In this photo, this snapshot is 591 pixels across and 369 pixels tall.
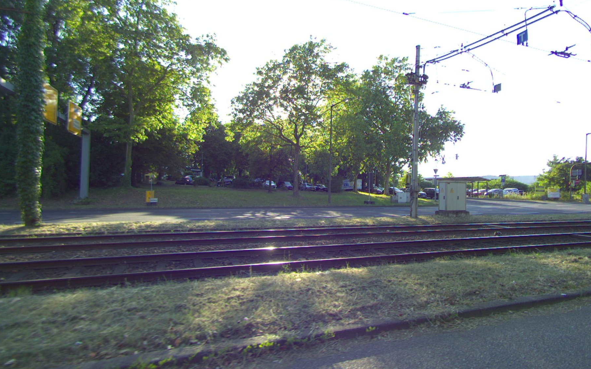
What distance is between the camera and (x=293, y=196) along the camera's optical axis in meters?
34.2

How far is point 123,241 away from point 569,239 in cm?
1294

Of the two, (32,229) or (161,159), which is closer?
(32,229)

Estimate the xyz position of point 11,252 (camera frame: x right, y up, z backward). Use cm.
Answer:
(-636, -146, -729)

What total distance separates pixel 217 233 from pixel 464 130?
44.6m

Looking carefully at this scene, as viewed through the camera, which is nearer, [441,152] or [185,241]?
[185,241]

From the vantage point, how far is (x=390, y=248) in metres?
8.37

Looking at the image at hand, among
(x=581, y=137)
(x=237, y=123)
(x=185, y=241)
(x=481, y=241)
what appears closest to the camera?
(x=185, y=241)

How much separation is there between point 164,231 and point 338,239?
559 centimetres

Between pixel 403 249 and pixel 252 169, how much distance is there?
117 ft

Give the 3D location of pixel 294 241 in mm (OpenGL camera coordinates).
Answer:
(-20, -1500, -8792)

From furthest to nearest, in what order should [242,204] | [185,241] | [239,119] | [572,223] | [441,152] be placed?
1. [441,152]
2. [239,119]
3. [242,204]
4. [572,223]
5. [185,241]

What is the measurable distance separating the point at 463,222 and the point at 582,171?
166 feet

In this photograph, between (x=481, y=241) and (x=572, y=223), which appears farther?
(x=572, y=223)

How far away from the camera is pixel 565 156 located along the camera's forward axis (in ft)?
170

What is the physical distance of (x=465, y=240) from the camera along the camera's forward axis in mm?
9607

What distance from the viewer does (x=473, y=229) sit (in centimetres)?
1229

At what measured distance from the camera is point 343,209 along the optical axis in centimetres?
2303

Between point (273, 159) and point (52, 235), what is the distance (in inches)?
1321

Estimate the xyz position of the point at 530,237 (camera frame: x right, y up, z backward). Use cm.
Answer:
(757, -165, -1037)

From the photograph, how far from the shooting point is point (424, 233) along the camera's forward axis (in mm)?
11075

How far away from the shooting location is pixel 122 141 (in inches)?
1248

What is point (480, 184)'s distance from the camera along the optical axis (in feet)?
255
